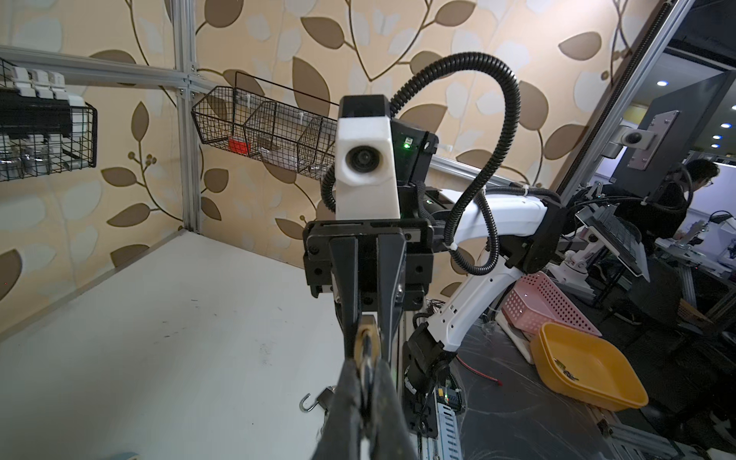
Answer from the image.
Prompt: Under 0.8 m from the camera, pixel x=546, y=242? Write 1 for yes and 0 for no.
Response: 1

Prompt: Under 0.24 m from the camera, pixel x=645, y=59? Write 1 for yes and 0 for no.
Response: 0

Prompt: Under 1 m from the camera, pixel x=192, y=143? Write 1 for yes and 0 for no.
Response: 1

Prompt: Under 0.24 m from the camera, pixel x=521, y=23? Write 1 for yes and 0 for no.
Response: 0

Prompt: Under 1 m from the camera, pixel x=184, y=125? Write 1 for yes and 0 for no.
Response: 1

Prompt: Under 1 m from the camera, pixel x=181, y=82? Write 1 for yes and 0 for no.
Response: 1

